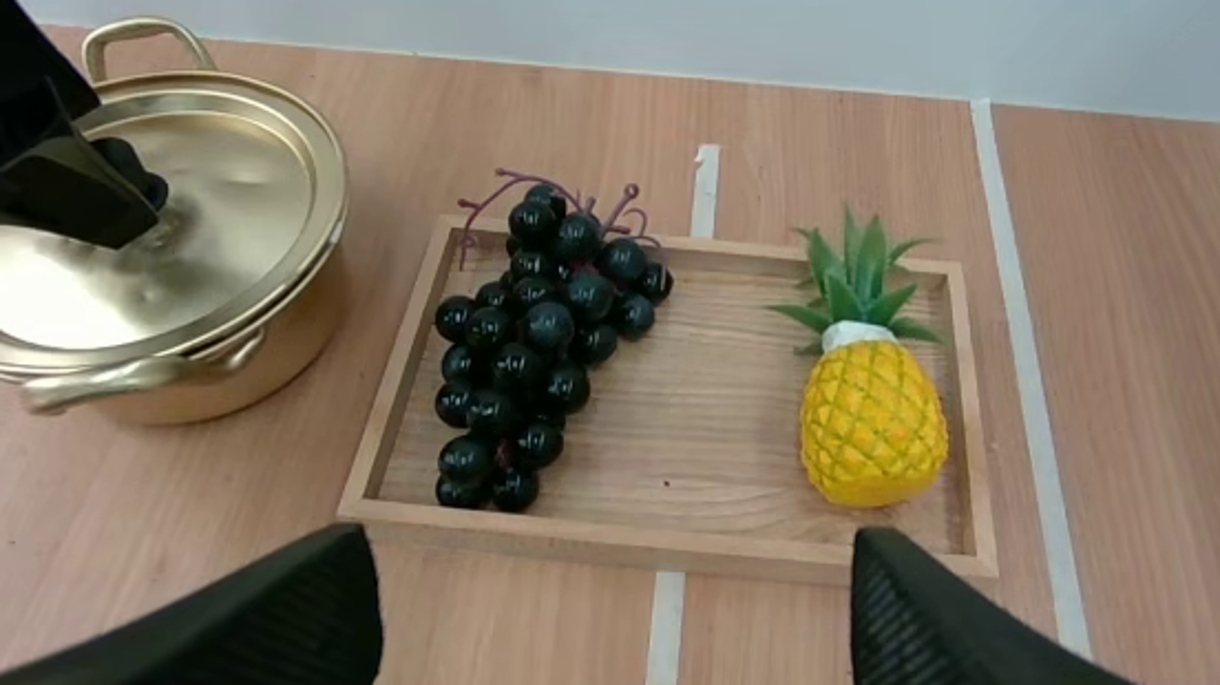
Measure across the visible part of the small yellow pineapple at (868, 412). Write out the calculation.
Actual size ≈ 10.8 cm
Opposite edges: (843, 256), (883, 505)
Apparent size = √((883 − 843)² + (505 − 256)²) = 252 px
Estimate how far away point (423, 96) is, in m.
0.511
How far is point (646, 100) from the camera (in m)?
0.517
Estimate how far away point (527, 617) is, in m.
0.342
